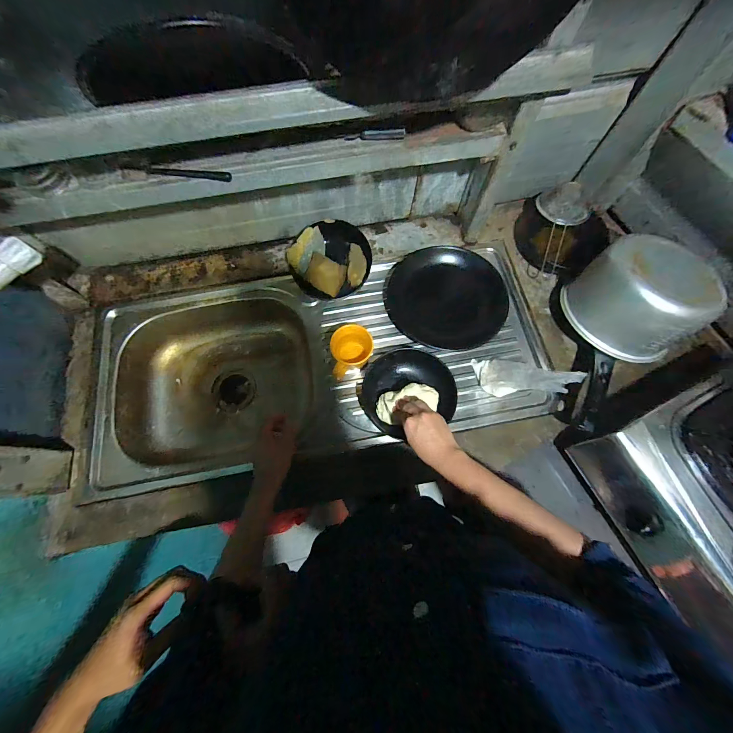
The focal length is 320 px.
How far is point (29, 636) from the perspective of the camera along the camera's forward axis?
1.627 ft

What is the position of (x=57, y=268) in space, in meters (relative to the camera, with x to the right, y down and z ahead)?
(-0.621, -0.196, 0.640)

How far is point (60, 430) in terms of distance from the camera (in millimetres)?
585

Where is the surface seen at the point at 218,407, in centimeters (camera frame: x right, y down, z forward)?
(-35.3, 9.8, 76.2)

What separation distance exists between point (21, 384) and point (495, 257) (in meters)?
0.963

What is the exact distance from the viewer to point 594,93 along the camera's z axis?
580mm

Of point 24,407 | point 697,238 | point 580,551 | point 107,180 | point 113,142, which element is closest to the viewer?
point 580,551

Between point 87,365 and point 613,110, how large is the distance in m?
1.145

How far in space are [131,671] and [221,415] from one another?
0.476 metres

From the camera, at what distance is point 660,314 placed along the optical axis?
53.9 cm

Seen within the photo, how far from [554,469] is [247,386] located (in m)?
0.694

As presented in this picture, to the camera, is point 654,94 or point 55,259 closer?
point 654,94

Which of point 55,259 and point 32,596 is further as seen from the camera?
point 55,259

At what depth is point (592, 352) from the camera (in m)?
0.621

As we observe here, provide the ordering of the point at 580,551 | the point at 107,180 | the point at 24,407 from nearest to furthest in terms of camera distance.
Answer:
1. the point at 580,551
2. the point at 107,180
3. the point at 24,407

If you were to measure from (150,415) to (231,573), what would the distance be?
434 millimetres

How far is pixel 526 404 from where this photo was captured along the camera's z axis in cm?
65.9

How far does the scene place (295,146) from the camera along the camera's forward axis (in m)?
0.481

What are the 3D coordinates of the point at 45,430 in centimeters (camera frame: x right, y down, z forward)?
(-56.8, 11.3, 56.5)

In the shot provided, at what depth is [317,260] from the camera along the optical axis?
26.01 inches

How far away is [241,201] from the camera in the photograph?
62.8 cm

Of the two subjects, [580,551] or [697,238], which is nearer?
[580,551]

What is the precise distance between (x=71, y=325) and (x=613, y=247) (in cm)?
105.5
